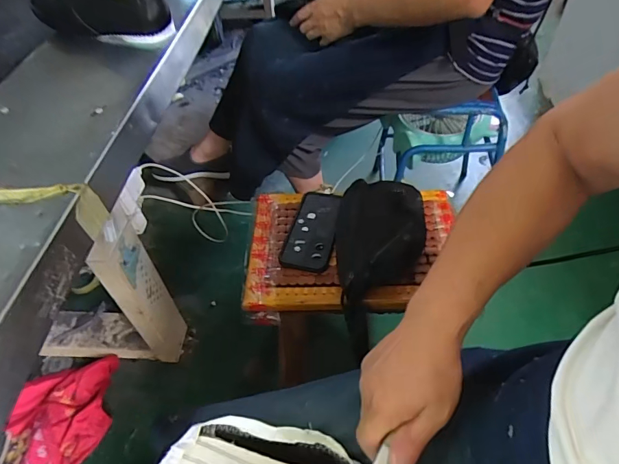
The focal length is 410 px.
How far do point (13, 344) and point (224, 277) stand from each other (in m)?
0.887

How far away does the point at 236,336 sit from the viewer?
1143 mm

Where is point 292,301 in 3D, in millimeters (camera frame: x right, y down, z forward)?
(-26, 106, 628)

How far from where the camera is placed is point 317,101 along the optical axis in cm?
94.0

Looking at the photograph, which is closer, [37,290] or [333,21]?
[37,290]

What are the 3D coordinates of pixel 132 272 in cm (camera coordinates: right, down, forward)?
(-33.4, 7.6, 78.0)

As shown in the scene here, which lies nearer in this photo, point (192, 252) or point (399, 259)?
point (399, 259)

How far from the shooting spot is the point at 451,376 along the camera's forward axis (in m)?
0.337

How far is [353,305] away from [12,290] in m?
0.414

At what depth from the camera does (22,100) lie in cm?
55.6

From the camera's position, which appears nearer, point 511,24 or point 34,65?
point 34,65

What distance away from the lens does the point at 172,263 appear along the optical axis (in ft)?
4.169

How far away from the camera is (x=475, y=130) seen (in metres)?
1.071

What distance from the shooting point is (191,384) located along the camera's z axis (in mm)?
1052

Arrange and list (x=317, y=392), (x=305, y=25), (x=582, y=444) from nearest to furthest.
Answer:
(x=582, y=444), (x=317, y=392), (x=305, y=25)

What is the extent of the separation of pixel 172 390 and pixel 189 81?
1319mm

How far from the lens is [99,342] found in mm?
1002

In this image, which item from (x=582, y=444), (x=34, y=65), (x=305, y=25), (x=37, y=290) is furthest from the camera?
(x=305, y=25)

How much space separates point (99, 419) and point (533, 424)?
3.166 feet

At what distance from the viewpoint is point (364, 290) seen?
603 millimetres

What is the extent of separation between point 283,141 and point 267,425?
28.61 inches

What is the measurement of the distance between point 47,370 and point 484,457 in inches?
42.74

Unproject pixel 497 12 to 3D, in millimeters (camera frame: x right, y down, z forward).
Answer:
(358, -420, 790)
